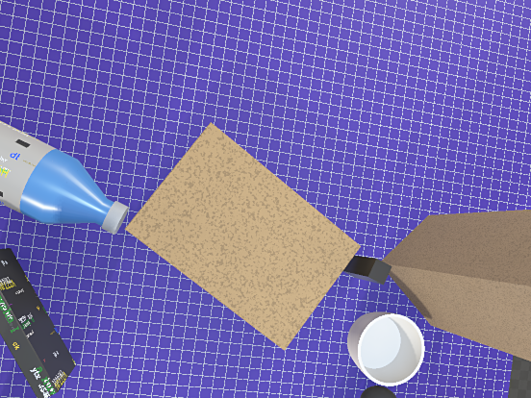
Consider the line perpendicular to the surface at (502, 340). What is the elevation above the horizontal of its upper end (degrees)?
0
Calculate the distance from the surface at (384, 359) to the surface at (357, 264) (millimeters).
124
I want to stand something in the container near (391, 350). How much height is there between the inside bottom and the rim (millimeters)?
34
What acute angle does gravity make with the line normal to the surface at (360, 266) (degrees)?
90
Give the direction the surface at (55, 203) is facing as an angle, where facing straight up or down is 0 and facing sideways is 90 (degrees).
34
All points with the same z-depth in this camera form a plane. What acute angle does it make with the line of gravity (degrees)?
76
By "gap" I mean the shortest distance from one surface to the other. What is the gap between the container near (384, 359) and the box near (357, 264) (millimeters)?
39
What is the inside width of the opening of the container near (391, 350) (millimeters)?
71
